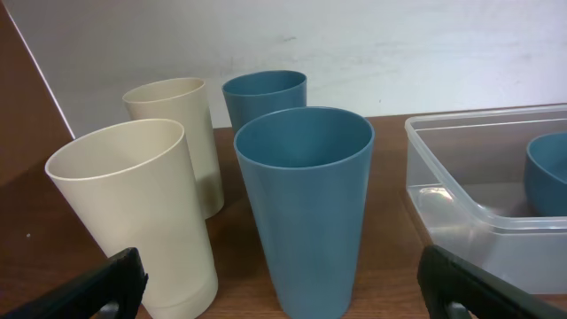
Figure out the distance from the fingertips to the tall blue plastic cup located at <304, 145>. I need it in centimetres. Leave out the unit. 15.3
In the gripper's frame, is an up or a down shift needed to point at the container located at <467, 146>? down
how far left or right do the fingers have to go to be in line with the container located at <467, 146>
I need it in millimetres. 227 right
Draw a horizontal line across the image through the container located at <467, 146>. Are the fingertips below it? yes
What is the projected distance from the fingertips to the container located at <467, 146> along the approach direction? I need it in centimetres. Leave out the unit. 25.6
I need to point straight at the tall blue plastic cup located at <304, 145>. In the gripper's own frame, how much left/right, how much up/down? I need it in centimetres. 1.7 right; 2.3 down
